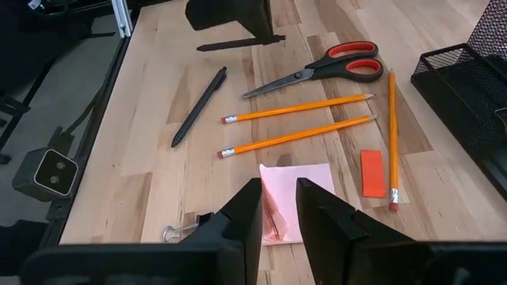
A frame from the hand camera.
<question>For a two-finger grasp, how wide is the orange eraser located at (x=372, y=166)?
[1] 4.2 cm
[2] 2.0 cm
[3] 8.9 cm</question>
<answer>[2] 2.0 cm</answer>
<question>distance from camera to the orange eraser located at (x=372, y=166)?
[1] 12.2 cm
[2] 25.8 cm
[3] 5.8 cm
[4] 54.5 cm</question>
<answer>[2] 25.8 cm</answer>
